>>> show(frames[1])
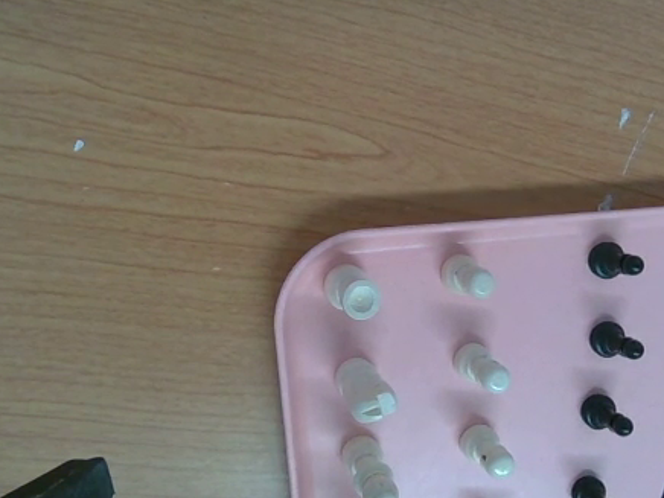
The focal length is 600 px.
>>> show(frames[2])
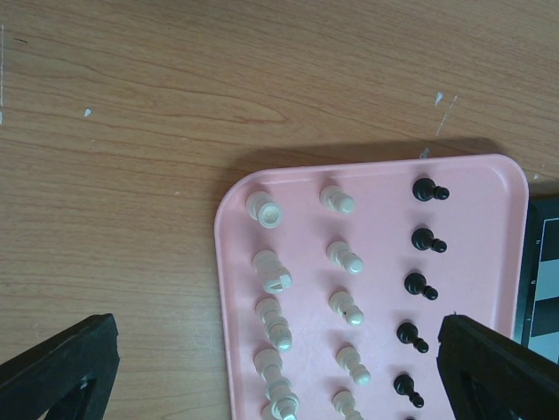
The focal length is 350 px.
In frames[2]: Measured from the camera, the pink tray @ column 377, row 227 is 23 cm away.
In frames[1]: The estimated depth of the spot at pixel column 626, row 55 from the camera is 24 cm.
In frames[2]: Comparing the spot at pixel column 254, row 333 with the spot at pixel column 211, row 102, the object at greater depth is the spot at pixel column 254, row 333.
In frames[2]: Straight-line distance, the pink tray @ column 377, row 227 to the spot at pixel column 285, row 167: 8 cm.
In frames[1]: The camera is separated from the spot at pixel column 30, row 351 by 22 cm.
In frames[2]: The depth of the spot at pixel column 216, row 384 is 23 cm.
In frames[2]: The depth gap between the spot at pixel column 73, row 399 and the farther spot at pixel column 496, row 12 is 15 cm.
